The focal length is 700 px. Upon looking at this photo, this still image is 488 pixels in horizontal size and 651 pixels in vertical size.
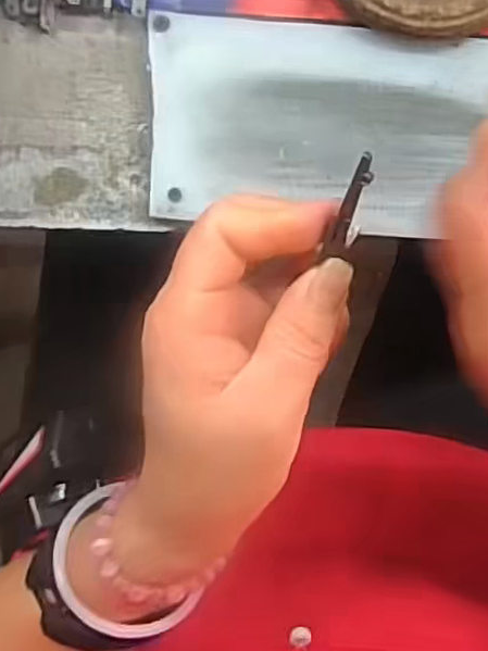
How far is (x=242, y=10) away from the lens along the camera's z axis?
0.314 m

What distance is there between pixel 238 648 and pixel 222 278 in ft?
0.628

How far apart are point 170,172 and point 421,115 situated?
118 mm

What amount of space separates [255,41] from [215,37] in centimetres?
1.8

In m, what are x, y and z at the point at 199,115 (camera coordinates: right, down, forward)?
(-0.019, -0.095, 0.313)

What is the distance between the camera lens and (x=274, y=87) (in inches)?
12.38

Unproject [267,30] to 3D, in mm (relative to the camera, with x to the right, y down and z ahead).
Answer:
(12, -135, 314)

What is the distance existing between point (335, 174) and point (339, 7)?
2.96 inches

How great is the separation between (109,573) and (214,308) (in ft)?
0.372

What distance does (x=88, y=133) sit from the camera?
0.323 meters

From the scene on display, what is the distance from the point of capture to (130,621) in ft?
0.969

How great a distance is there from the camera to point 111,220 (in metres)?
0.325

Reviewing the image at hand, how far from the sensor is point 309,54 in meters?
0.314

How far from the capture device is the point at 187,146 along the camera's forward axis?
1.031 ft

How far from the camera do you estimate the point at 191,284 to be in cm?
22.4

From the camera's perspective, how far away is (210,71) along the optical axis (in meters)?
0.313

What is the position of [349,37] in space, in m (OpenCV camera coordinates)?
(0.049, -0.133, 0.313)
